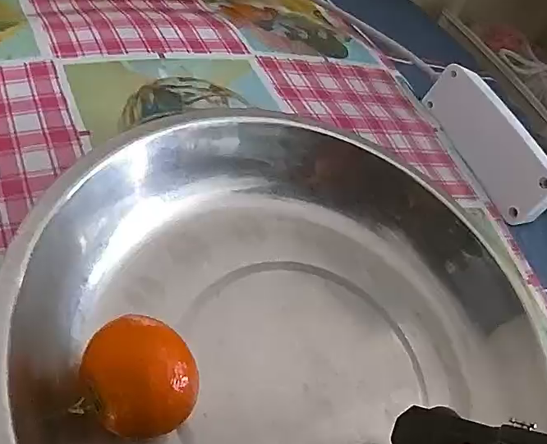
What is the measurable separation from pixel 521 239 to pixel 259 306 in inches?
8.50

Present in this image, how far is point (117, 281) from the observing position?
0.567 feet

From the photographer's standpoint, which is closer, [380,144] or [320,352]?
[320,352]

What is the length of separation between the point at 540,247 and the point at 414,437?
23.5 centimetres

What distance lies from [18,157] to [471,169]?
286 millimetres

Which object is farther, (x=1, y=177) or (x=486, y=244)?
(x=486, y=244)

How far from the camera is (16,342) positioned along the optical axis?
0.12 metres

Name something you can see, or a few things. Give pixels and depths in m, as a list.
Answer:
- steel bowl (296,169): 0.230 m

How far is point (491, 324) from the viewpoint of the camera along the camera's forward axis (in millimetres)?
223

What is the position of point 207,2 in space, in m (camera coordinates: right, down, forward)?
(-0.038, -0.164, 0.348)

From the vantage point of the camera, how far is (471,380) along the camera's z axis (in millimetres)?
214

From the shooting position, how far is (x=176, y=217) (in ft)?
0.65

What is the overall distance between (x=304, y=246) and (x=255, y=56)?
148 mm

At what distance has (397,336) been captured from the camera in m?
0.21

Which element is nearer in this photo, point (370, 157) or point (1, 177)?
point (1, 177)

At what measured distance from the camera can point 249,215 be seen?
0.714ft

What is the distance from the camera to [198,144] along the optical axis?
202 mm

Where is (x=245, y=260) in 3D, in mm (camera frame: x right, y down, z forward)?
(-12, 16, 204)
